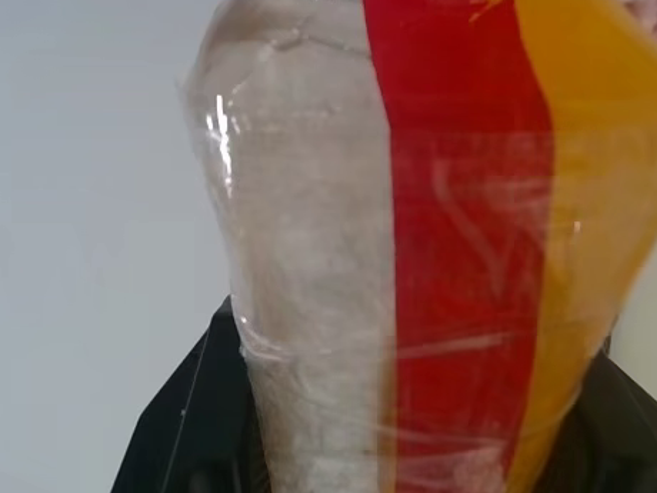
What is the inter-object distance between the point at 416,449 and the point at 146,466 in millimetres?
30

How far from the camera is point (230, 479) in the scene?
6.1 cm

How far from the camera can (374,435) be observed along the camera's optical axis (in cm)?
6.5

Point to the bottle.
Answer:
(446, 217)

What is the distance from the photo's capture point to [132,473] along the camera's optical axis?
6.1cm

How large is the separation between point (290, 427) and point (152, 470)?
1.6 cm

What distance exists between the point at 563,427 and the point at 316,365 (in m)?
0.030

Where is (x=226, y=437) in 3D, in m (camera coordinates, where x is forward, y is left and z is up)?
(0.062, 0.011, -0.021)

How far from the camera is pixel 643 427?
64 millimetres

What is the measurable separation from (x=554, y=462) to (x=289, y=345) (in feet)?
0.115

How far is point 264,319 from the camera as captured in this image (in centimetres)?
6.6

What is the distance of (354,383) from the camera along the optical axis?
0.209 feet

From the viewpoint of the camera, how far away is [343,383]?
64mm

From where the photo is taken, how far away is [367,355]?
63mm

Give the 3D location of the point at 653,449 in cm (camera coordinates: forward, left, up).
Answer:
(6.3, -3.7, -2.3)
